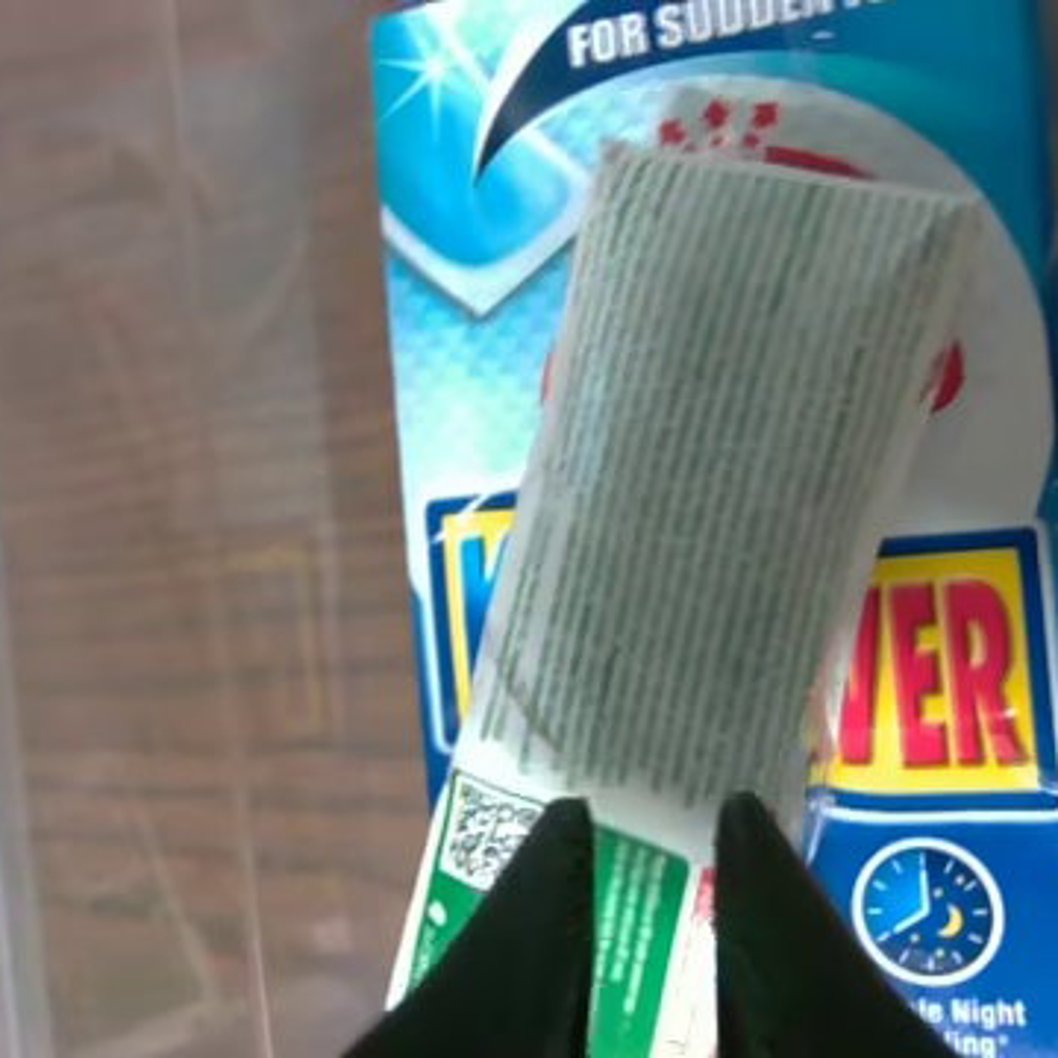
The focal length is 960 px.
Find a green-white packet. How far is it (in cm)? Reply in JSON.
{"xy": [768, 280], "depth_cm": 11.2}
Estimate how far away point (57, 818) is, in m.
0.213
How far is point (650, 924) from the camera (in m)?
0.112
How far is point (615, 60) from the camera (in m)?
0.146
